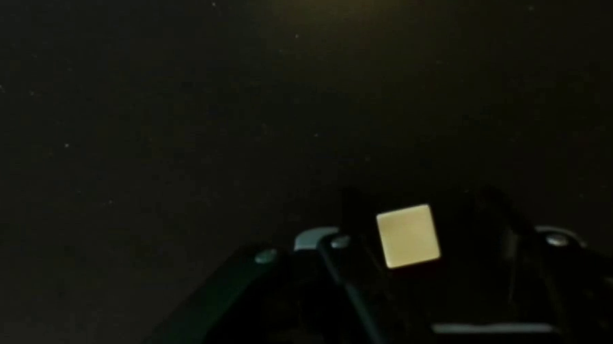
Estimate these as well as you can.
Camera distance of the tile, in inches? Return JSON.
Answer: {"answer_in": 6.9}
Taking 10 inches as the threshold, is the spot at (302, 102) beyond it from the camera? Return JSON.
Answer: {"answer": false}
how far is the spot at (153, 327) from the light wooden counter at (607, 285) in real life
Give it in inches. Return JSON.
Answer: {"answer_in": null}
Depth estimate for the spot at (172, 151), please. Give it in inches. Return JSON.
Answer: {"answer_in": 7.3}
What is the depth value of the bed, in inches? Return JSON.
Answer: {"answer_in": null}
